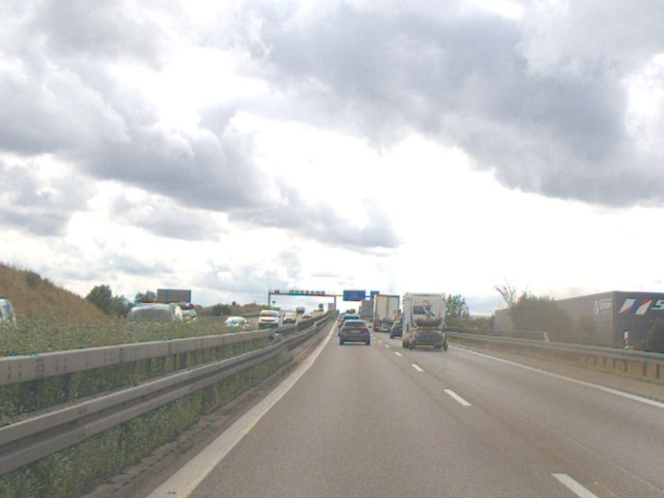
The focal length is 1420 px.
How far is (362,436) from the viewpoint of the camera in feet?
62.0

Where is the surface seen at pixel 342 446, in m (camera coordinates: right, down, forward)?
(0.12, 2.31, 17.26)

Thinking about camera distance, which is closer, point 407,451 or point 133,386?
point 133,386

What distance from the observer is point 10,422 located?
9.95 metres

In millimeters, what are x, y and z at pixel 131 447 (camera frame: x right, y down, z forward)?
(-2101, 1990, 14905)

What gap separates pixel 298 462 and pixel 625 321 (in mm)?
33144

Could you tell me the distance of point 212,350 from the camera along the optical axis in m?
26.5

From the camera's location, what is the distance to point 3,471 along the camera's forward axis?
9443 millimetres

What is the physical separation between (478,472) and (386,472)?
0.98 metres

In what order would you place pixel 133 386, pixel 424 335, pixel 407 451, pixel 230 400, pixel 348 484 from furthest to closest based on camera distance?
1. pixel 424 335
2. pixel 230 400
3. pixel 407 451
4. pixel 133 386
5. pixel 348 484

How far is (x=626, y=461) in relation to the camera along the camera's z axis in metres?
15.9

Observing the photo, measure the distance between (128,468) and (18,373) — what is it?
4.10m

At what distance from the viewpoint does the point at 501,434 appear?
19372 millimetres

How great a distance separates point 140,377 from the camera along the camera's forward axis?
52.3 feet

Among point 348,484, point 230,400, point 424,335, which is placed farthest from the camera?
point 424,335

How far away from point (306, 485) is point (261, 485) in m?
0.42

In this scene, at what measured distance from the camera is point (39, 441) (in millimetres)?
10675

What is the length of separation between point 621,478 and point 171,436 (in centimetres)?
625

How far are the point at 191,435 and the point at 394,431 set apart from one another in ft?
9.36

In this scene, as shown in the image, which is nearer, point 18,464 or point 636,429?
point 18,464

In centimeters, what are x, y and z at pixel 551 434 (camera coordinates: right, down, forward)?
(303, 245, 1945)

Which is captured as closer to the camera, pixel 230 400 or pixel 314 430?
pixel 314 430

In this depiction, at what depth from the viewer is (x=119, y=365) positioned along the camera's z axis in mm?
15682
